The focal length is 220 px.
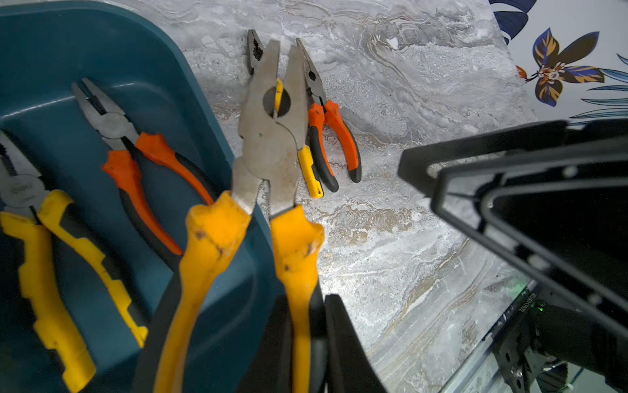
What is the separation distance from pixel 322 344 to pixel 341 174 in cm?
19.4

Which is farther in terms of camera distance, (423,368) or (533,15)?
(533,15)

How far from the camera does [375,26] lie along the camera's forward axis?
12.05 inches

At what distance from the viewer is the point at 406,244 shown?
0.880 feet

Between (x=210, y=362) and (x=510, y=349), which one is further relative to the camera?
(x=510, y=349)

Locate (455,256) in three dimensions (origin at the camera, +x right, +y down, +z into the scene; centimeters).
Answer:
(19.4, 8.9, 29.3)

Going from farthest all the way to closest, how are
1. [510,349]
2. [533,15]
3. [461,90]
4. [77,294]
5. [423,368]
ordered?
[533,15] > [461,90] > [510,349] > [423,368] > [77,294]

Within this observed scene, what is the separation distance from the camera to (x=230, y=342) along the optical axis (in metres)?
0.184

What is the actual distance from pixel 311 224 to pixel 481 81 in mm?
457

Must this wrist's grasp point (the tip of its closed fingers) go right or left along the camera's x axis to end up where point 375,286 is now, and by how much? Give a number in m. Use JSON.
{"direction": "right", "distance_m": 0.074}

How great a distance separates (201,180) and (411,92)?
29.4 centimetres

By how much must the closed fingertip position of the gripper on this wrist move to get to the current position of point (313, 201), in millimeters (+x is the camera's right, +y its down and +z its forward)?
(4, -35, 139)

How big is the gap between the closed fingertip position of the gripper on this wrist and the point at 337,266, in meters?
0.144

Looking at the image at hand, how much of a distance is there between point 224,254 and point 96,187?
0.169 metres

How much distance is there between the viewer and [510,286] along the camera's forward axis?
1.058ft

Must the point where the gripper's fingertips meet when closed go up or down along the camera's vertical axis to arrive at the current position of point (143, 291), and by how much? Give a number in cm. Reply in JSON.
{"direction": "down", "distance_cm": 2.7}

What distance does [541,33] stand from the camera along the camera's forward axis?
42.6cm

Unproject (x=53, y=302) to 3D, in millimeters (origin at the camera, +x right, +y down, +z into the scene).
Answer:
(-168, 72, 143)

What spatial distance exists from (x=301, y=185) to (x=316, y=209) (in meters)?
0.029

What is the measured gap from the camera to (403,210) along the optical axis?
0.274 meters

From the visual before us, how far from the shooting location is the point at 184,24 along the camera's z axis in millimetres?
215

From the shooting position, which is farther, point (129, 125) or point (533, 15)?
point (533, 15)

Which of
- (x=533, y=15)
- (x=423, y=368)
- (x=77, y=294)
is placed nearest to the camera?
(x=77, y=294)

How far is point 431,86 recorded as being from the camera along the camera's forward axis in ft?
1.079

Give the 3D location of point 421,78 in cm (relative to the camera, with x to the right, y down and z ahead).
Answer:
(16.5, -14.8, 32.3)

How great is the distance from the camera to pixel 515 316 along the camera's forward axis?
1.027ft

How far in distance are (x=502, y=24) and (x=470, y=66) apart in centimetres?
21.5
